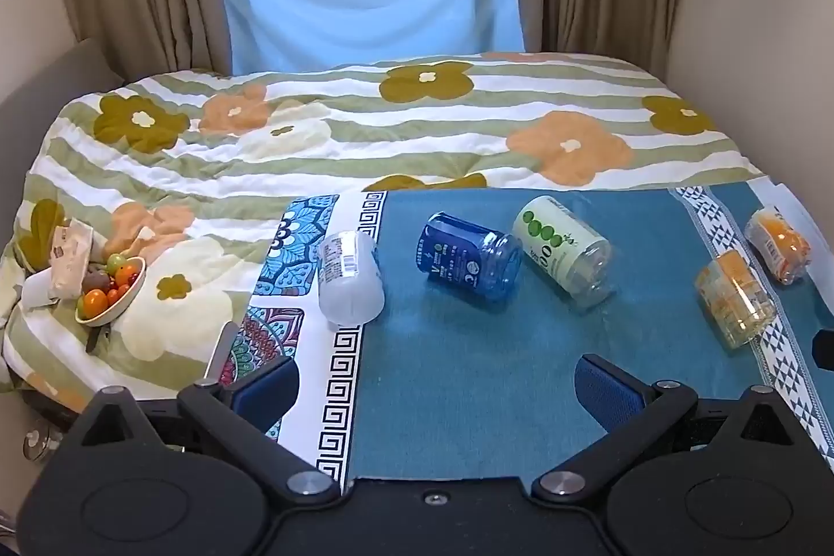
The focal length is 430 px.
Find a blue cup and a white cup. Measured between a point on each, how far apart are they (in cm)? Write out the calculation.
Blue cup: pixel (467, 256), depth ~ 38.7 cm
White cup: pixel (349, 278), depth ~ 37.4 cm
Offset in the image plane ~ 10.6 cm
Depth offset = 38.7 - 37.4 = 1.3 cm
Straight-line distance = sqrt(offset in the image plane**2 + depth offset**2) = sqrt(10.6**2 + 1.3**2) = 10.7 cm
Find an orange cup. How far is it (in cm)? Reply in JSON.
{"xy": [777, 243], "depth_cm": 38.2}
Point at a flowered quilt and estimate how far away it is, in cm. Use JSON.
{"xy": [359, 133], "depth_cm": 100.6}
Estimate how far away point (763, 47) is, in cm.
80.7
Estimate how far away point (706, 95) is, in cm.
113.5
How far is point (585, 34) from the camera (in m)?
1.390
